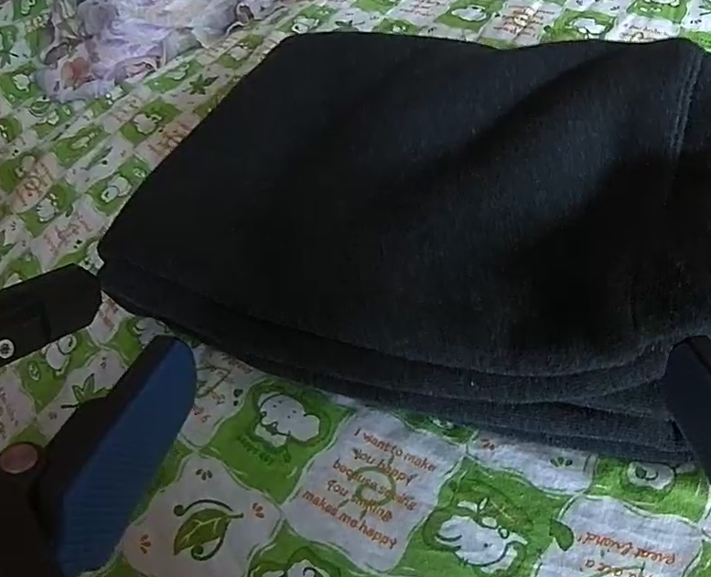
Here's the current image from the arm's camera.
Pixel [110, 101] is at a depth of 41.0 centimeters.
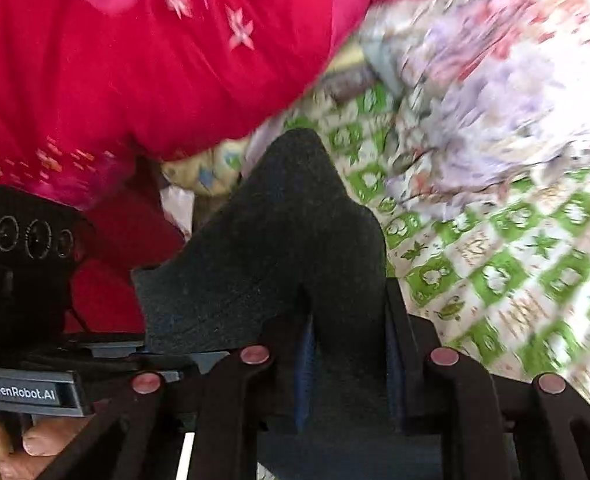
Pixel [295, 80] is at a depth of 26.1 centimeters.
